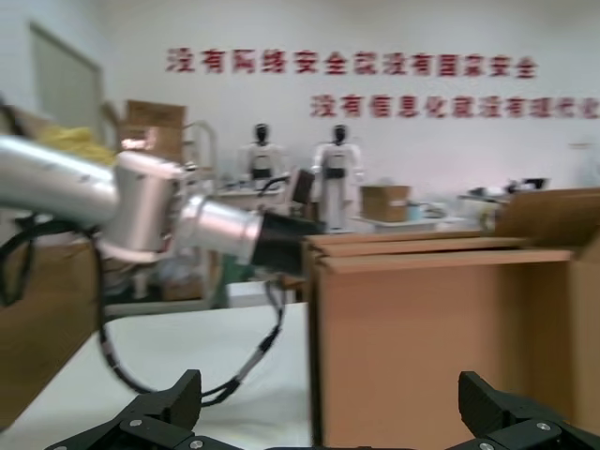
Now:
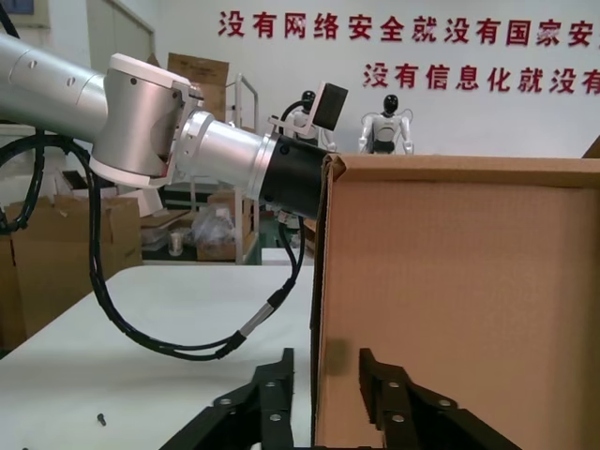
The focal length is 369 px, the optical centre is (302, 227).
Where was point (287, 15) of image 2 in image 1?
[235, 51]
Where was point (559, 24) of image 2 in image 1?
[482, 58]
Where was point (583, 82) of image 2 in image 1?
[506, 108]
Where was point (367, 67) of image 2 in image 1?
[315, 98]
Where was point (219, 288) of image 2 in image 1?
[203, 334]
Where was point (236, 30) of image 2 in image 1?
[186, 66]
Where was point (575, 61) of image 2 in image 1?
[498, 89]
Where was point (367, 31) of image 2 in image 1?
[312, 65]
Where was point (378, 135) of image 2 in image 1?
[330, 162]
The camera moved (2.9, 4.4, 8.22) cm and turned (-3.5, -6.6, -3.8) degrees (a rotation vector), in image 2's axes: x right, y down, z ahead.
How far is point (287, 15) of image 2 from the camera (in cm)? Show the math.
Match in image 1: (235, 51)
Lens distortion: small
Without the rotation = (235, 51) rotated by (3.5, 6.6, 3.8) degrees = (289, 22)
Disparity in y = 22 − 15 = 7 px, too small to triangulate
Estimated depth ≈ 403.1 cm
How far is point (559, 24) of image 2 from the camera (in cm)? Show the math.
Match in image 1: (482, 58)
Lens distortion: small
Without the rotation = (482, 58) rotated by (3.5, 6.6, 3.8) degrees = (558, 32)
Disparity in y = 32 − 24 = 8 px, too small to triangulate
Estimated depth ≈ 400.5 cm
